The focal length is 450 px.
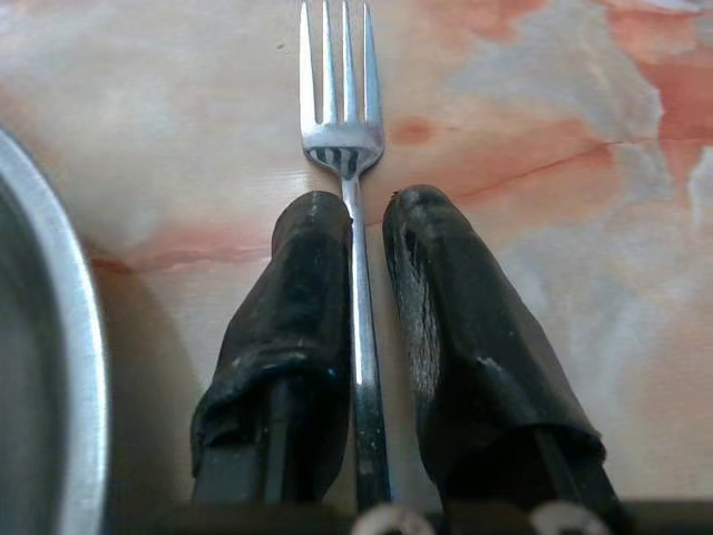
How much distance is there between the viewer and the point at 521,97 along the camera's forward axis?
143 millimetres

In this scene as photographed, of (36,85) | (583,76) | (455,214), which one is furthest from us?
(583,76)

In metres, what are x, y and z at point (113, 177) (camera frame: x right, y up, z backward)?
(-0.063, 0.022, -0.116)

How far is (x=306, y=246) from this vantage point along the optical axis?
9.2 cm

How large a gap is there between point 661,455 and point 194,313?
106 millimetres

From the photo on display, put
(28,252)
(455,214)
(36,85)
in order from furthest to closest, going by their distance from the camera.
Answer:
(36,85) > (455,214) > (28,252)

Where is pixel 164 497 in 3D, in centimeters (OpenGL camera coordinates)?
(-3.5, -4.3, -8.2)

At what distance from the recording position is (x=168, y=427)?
0.09 meters

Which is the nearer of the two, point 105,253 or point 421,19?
point 105,253

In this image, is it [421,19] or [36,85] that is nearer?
[36,85]

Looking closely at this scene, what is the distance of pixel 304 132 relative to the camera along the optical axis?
12.5 centimetres

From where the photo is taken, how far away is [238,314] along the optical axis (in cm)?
8.3

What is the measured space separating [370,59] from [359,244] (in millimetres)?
65

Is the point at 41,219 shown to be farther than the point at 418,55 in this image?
No

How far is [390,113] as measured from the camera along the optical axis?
0.13 metres

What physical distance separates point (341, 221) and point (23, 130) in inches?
3.63

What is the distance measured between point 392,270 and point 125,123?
86 mm

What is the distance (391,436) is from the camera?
8.7 centimetres

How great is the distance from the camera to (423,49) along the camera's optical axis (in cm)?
14.9

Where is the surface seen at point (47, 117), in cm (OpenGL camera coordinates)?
(-8.6, 4.1, -12.4)

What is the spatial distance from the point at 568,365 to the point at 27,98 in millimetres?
161

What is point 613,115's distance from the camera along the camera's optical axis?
5.60 inches

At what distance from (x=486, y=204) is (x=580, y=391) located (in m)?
0.05
